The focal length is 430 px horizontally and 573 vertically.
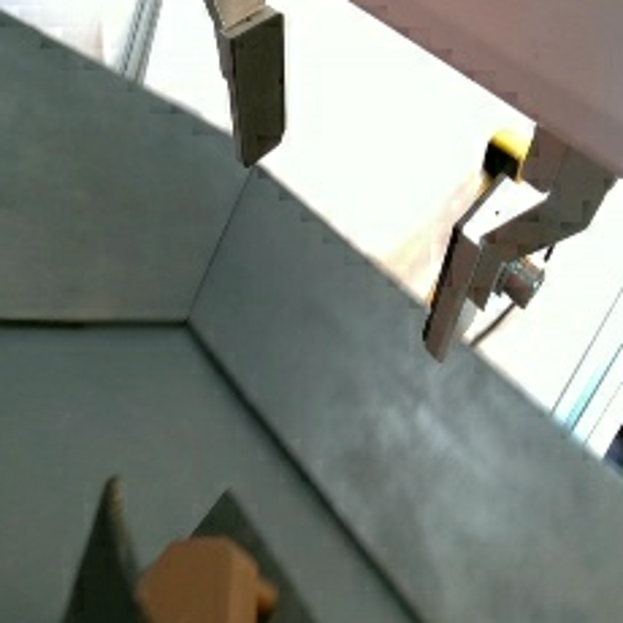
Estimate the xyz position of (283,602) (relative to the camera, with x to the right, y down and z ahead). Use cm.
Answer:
(-1.7, 13.4, 25.8)

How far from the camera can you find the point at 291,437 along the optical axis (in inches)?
16.56

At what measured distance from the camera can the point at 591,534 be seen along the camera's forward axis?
36.2 cm

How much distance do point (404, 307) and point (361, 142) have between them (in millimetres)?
261

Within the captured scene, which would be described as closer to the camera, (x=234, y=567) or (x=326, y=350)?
(x=234, y=567)

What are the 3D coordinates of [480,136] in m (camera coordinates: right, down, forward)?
(0.227, -0.176, 0.565)

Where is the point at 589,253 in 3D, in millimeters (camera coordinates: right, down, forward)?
(319, -50, 480)

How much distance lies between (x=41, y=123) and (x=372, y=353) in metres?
0.359

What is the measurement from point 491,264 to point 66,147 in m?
0.415

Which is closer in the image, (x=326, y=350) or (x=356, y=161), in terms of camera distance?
(x=326, y=350)

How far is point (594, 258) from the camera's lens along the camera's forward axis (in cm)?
47.7

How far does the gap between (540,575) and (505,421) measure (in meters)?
0.107

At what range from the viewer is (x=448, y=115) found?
0.595 meters

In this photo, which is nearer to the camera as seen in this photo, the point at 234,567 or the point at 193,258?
the point at 234,567

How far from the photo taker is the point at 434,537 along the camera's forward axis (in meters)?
0.369

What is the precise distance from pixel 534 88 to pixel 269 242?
483 mm

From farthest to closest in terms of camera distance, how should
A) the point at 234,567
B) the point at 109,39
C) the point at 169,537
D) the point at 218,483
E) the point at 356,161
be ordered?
the point at 109,39 > the point at 356,161 > the point at 218,483 > the point at 169,537 > the point at 234,567

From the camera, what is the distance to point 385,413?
426 millimetres

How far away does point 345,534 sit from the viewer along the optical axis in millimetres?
386

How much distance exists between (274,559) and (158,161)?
1.182ft

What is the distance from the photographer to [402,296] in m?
0.493

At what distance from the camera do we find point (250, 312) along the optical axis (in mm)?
495

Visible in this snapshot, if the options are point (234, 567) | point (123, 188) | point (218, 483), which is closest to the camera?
point (234, 567)
